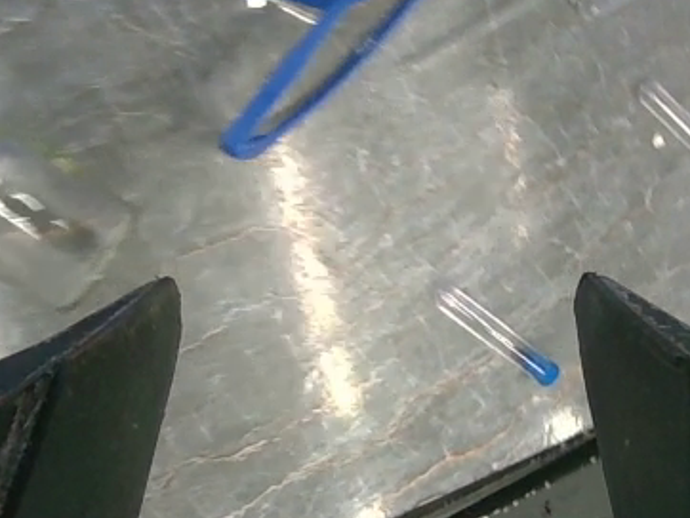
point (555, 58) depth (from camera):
357 mm
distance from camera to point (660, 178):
399 mm
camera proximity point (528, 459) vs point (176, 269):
point (176, 269)
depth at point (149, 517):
329 mm
